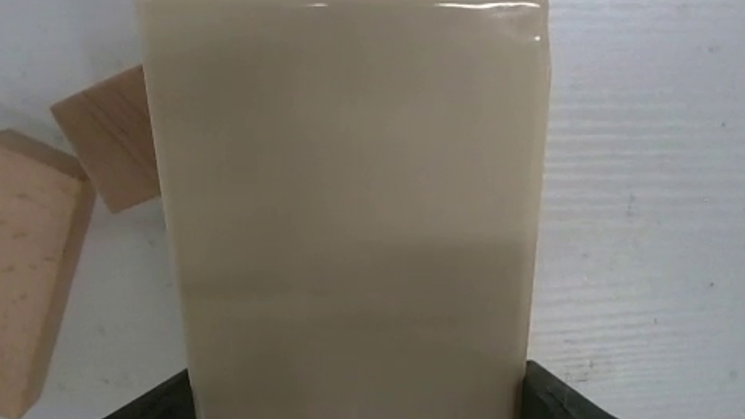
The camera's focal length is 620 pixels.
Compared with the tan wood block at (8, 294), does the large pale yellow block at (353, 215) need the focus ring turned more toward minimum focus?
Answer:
yes
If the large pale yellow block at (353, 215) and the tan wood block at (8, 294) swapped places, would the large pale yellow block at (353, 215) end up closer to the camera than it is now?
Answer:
no
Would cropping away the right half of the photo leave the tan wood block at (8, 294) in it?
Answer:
yes
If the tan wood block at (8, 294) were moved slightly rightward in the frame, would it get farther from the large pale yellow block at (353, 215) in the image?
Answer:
no
